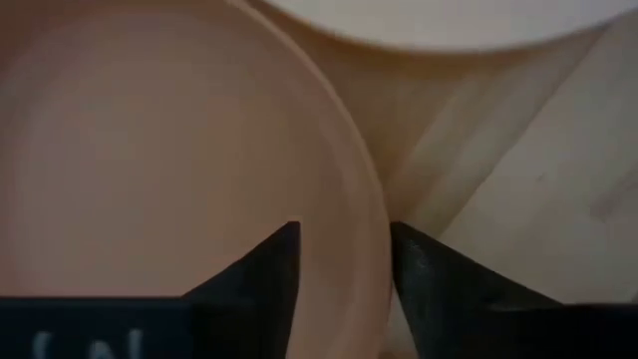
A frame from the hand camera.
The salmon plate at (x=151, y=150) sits 117 millimetres from the camera.
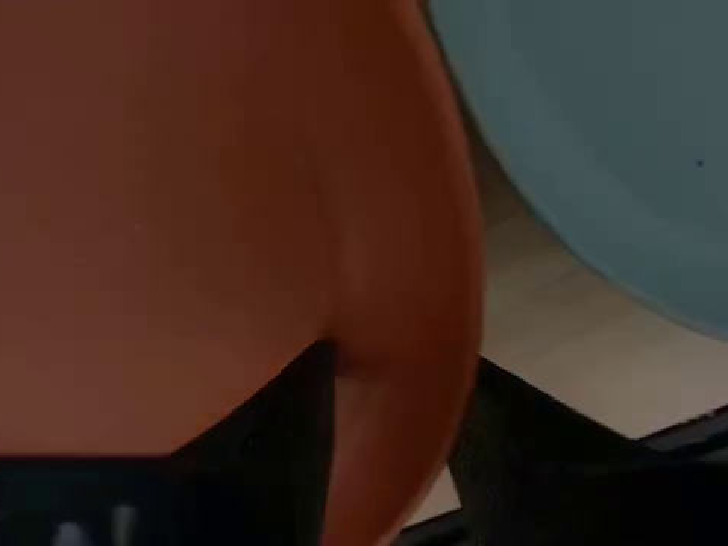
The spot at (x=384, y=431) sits 111 millimetres from the camera.
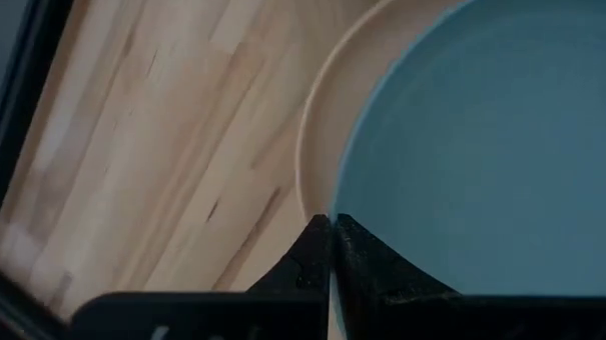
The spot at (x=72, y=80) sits 290 millimetres from the camera.
